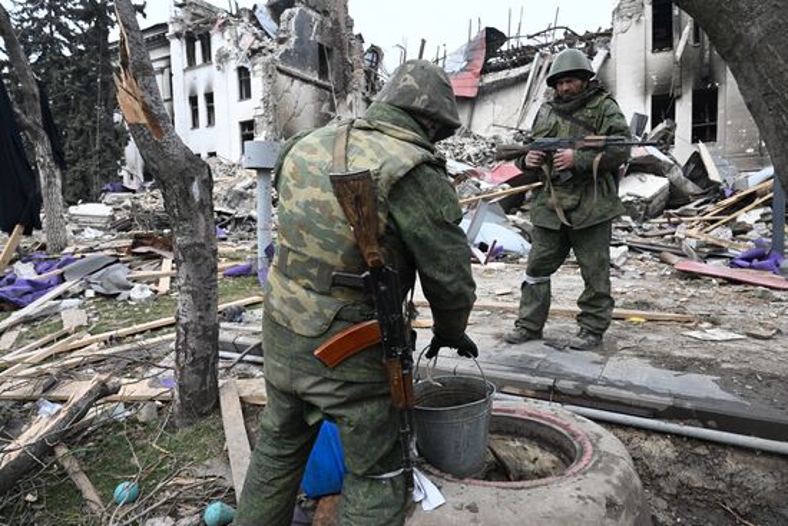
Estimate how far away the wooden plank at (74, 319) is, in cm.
575.0
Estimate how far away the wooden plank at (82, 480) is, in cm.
279.3
